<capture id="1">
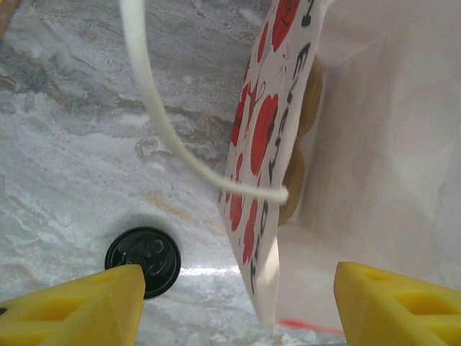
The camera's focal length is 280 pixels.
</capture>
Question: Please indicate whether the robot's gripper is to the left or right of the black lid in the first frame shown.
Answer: right

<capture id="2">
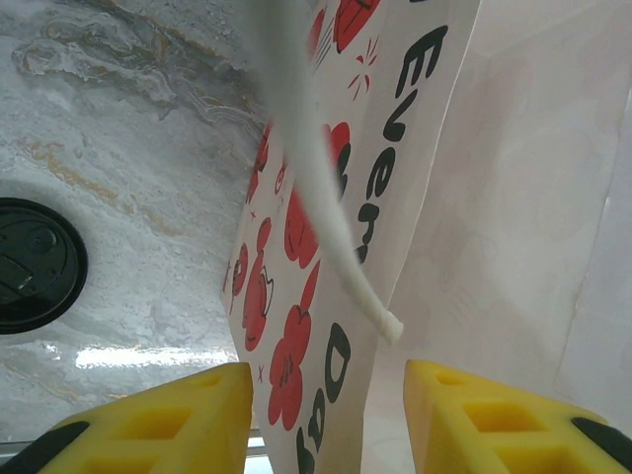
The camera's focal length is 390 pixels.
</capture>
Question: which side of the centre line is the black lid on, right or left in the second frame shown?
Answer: left

